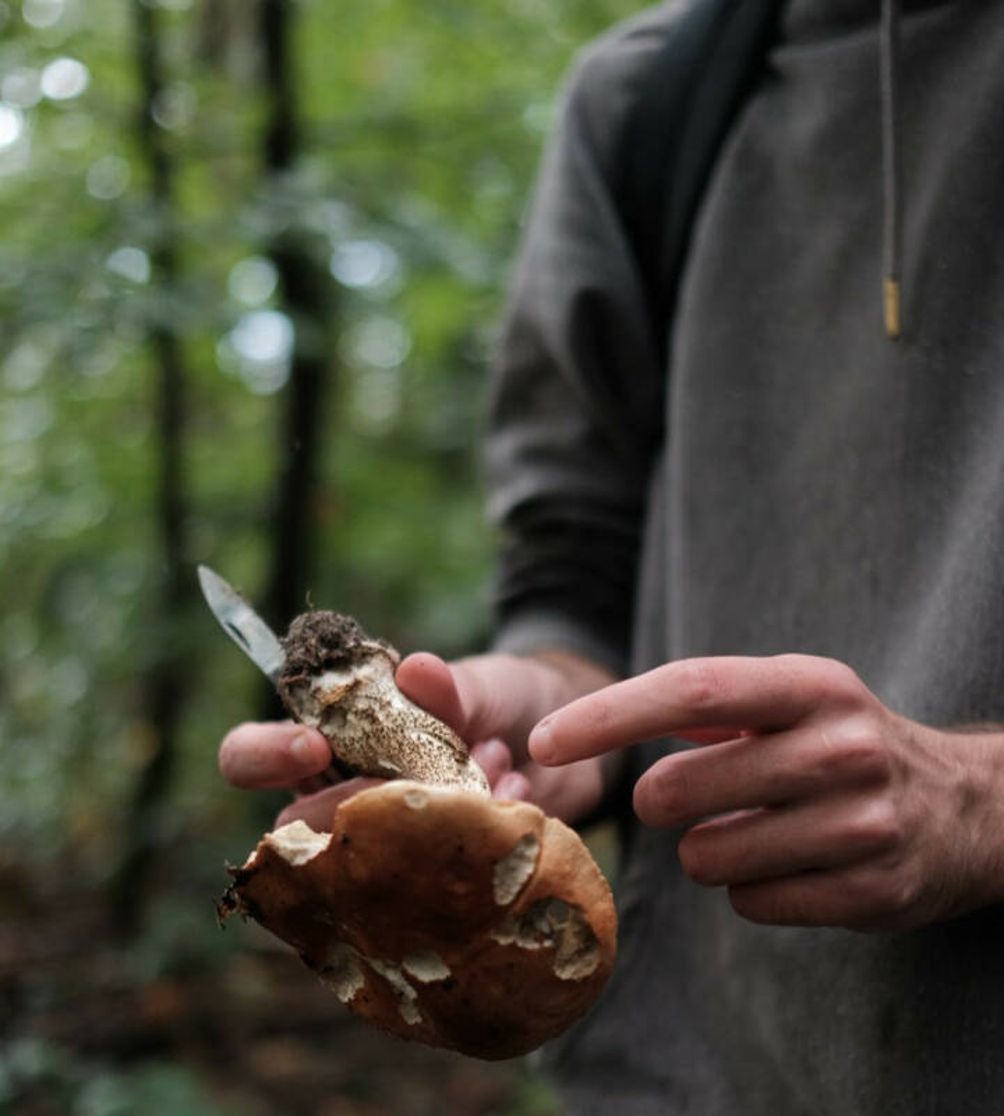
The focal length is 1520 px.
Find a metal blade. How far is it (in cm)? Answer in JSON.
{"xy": [243, 624], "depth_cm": 48.1}
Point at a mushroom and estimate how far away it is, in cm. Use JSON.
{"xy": [424, 872], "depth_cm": 38.3}
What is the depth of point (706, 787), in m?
0.397
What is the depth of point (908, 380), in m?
0.507
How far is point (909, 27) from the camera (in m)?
0.526
